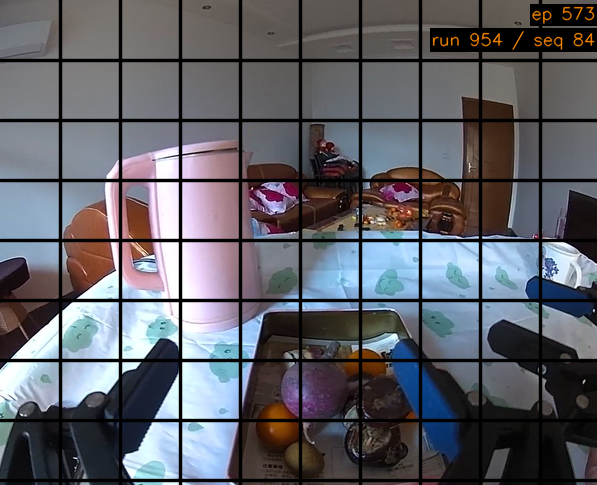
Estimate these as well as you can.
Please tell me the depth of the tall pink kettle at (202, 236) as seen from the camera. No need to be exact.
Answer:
30 centimeters
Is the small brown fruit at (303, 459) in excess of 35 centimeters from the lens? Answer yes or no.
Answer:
no
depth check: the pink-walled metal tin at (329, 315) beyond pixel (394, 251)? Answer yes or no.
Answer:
no
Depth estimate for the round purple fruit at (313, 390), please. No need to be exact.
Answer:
17 centimeters
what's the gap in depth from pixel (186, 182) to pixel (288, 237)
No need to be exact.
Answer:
22 centimeters
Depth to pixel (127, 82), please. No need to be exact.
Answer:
185 centimeters
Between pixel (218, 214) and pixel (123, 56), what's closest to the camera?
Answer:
pixel (218, 214)
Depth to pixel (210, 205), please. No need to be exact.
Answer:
29 centimeters
